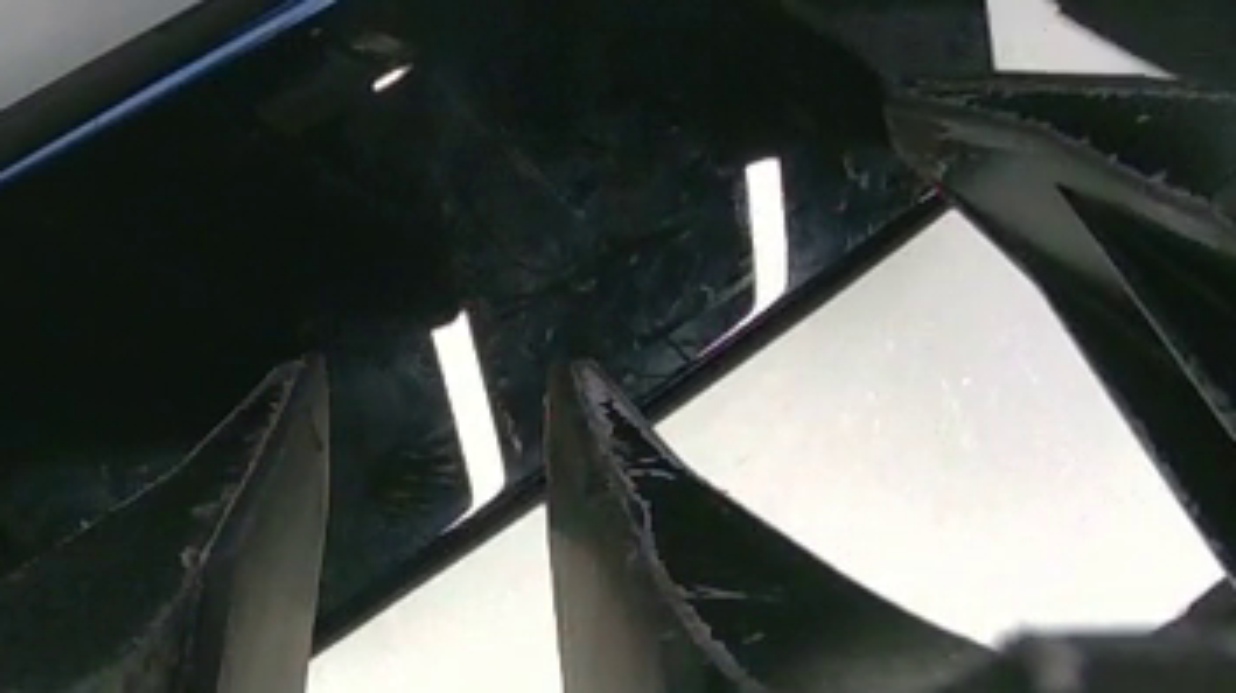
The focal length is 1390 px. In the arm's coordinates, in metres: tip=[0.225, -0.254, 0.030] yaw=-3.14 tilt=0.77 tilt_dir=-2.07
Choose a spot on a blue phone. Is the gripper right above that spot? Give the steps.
Blue phone: pixel (537, 124)
Where the gripper would land: (386, 325)
Gap right in the image ≈ 0.018 m
Gap up in the image ≈ 0.022 m
Image right, in the arm's axes = (cos(yaw), sin(yaw)) = (cos(-3.14), sin(-3.14)) = (-1.000, -0.002)
Image up, in the arm's axes = (-sin(yaw), cos(yaw)) = (0.002, -1.000)
Move = gap right × image right + gap up × image up = 0.018 × (-1.000, -0.002) + 0.022 × (0.002, -1.000) = (-0.018, -0.022) m
Goal = tip + move = (0.225, -0.254) + (-0.018, -0.022) = (0.207, -0.276) m
Distance to move = √((-0.018)² + (-0.022)²) = 0.028 m
Lined up (within 0.02 m)? 0.028 ≥ 0.02, so no
